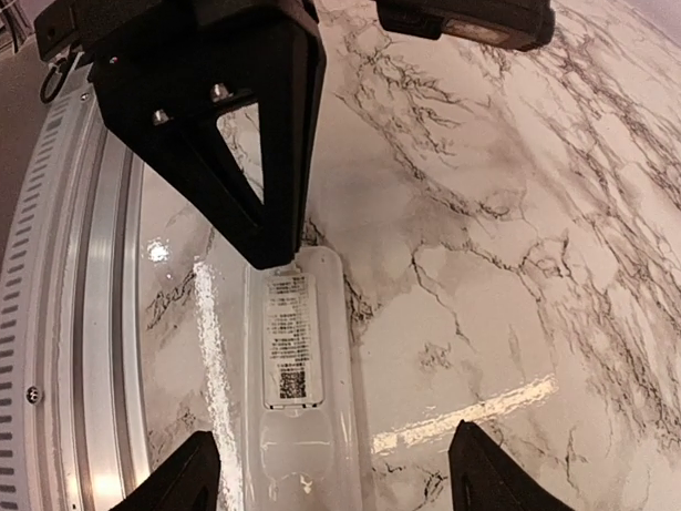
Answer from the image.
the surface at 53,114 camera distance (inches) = 11.3
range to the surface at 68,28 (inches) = 2.7
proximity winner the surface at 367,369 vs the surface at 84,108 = surface at 367,369
